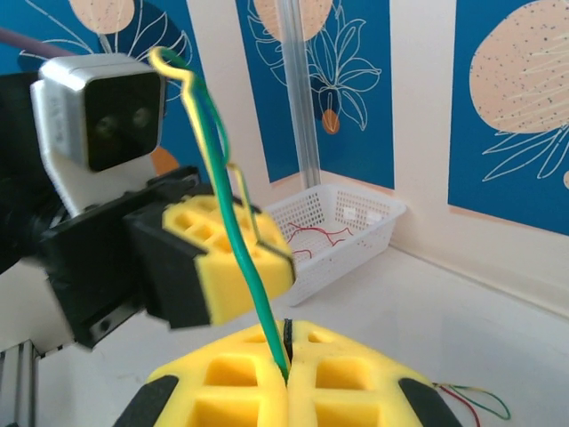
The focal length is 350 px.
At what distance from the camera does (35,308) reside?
668mm

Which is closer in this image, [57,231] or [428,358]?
[57,231]

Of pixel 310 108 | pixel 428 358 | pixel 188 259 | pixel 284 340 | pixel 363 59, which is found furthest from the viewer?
pixel 310 108

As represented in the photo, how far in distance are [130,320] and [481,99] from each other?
738 millimetres

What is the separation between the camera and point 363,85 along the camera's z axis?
0.717m

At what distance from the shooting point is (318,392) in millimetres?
60

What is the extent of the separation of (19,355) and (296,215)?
0.626 m

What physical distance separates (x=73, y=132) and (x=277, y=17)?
78.0 cm

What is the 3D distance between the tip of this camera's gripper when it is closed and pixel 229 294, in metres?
0.054

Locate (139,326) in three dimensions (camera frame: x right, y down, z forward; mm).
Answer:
(-276, 218, 667)

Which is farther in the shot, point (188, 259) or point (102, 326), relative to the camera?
point (102, 326)

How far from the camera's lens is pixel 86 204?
0.556 feet

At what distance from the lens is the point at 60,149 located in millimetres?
147

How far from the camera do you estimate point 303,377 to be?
0.212 ft

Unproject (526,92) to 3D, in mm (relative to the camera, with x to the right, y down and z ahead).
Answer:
(340, -168, 482)

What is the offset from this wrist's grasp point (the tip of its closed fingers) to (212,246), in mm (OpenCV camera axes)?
(-30, -20, 51)

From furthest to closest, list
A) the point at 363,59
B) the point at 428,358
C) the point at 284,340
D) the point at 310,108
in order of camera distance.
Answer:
the point at 310,108, the point at 363,59, the point at 428,358, the point at 284,340

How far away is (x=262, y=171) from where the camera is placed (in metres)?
0.884

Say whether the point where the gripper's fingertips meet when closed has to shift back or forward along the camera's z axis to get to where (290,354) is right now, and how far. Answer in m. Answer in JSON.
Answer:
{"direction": "back", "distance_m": 0.021}

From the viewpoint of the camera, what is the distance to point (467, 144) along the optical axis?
579 mm

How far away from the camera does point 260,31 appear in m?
0.780

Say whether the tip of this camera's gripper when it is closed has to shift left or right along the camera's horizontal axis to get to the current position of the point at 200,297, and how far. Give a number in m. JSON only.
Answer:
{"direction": "left", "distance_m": 0.036}

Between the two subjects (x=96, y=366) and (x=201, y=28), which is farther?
(x=201, y=28)

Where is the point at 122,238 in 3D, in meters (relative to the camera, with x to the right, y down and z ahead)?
(-0.075, 0.012, 0.163)

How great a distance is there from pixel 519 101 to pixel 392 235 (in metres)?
0.378

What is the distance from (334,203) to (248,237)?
75.4cm

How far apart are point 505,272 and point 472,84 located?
0.324m
